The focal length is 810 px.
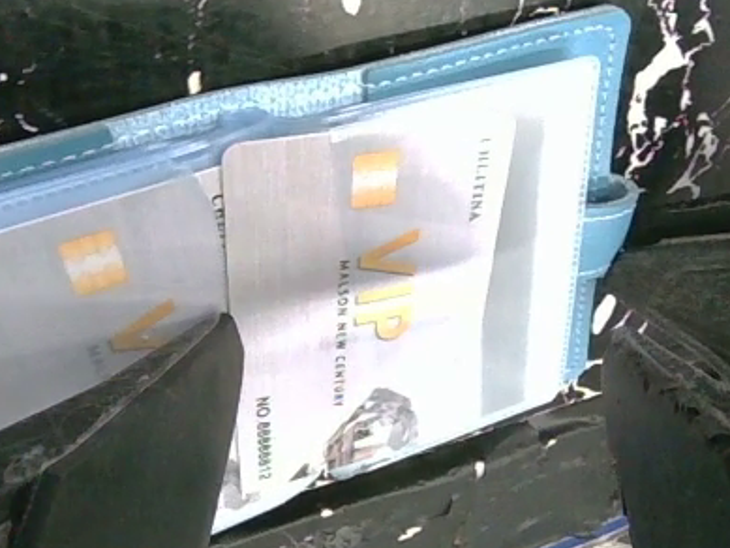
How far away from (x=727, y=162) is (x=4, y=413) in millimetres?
176

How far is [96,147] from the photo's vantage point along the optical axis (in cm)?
13.0

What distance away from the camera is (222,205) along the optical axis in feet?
0.460

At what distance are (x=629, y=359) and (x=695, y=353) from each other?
6.2 centimetres

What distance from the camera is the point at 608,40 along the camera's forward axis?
15.9cm

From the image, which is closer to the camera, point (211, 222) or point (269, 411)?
point (211, 222)

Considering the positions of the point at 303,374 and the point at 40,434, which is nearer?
the point at 40,434

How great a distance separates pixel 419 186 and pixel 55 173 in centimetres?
6.4

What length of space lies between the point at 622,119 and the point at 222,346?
10.2cm

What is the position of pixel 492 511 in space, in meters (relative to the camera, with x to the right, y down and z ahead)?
(0.042, 0.077, 0.263)

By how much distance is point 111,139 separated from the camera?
0.131 m

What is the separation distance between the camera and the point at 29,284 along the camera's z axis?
0.440 ft

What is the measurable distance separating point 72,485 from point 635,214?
15.3 cm

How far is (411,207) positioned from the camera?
15.8 cm

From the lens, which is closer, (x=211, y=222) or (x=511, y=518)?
(x=211, y=222)

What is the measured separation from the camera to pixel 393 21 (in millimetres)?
142

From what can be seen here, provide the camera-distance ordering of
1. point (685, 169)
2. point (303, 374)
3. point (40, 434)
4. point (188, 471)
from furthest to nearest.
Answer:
point (685, 169) → point (303, 374) → point (188, 471) → point (40, 434)

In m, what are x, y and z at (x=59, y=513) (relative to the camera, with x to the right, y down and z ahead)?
(-0.030, 0.023, 0.083)

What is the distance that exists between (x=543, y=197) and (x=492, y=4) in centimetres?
4.3

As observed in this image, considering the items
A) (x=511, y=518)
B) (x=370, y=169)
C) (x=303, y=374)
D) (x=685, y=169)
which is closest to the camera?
(x=370, y=169)

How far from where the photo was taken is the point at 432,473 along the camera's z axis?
0.238 meters

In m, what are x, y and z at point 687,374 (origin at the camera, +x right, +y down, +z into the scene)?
(0.046, 0.014, 0.112)

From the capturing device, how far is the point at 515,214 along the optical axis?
0.169 m
